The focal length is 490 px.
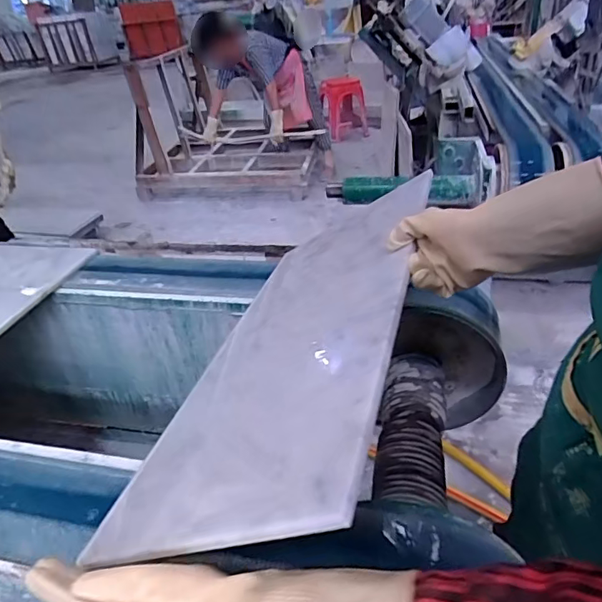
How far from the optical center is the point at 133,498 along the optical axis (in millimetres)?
466

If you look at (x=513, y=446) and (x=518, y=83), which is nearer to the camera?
(x=513, y=446)

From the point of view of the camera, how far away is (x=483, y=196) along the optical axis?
4.439 feet

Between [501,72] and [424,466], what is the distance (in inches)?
85.04

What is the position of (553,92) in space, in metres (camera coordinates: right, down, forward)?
(1.082, -0.895, 2.115)

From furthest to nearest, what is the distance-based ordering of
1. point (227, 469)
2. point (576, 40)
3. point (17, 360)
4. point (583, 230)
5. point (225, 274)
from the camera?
point (576, 40) > point (17, 360) > point (225, 274) > point (583, 230) > point (227, 469)

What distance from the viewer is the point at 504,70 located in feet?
7.32

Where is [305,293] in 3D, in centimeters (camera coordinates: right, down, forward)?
(0.5, -0.9, 64.2)

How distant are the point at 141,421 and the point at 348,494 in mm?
807

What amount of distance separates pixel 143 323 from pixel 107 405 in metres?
0.26

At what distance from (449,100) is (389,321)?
1941mm

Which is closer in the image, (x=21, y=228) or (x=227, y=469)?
(x=227, y=469)

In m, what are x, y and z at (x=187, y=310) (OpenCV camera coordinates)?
(-0.191, 0.016, 0.833)

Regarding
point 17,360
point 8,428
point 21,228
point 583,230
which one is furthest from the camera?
point 21,228

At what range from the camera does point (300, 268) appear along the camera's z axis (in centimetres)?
75.2

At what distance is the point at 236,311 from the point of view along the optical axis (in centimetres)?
81.0

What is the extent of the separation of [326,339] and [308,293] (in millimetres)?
164

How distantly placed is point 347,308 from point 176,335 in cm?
45.0

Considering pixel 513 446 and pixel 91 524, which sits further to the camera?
pixel 513 446

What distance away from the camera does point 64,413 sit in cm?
109.4

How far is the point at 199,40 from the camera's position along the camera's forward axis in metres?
2.58

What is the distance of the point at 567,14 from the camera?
2.10 metres

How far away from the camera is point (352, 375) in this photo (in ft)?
1.29
